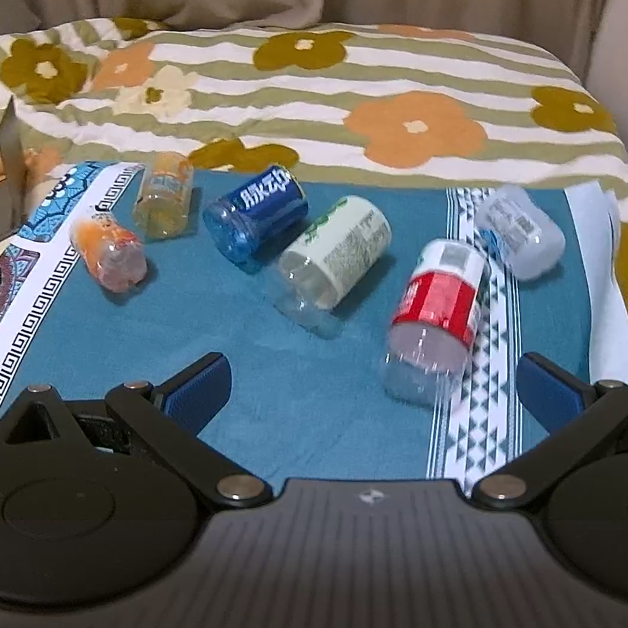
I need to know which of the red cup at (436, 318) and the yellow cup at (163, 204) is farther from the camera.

The yellow cup.

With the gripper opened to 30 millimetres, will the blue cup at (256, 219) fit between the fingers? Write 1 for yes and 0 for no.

0

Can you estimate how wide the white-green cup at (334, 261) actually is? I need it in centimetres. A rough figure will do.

6 centimetres.

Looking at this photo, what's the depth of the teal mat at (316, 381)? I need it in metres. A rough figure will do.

0.34 metres.

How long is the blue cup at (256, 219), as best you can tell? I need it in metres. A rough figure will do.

0.10 metres.

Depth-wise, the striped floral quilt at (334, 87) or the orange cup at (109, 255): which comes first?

The orange cup.

